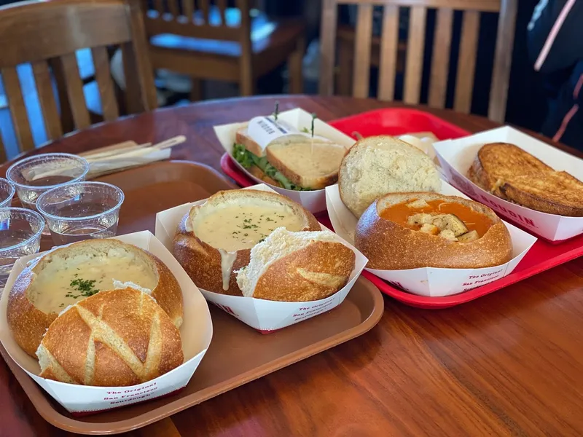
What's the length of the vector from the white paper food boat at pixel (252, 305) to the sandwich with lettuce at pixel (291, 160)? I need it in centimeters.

35.8 centimetres

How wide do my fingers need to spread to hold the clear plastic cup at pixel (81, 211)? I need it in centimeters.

8.6 centimetres

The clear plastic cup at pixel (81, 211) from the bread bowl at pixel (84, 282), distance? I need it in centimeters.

18.9 centimetres

